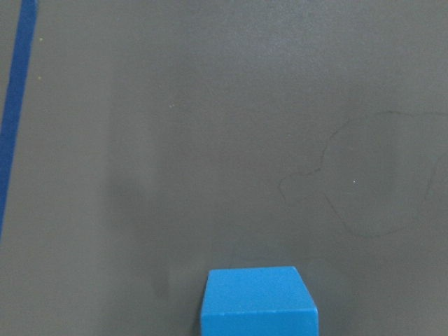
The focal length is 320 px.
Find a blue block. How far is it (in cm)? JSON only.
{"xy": [267, 301], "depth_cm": 13.8}
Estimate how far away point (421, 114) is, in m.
0.177
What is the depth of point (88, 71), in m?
0.179
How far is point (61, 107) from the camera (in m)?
0.180
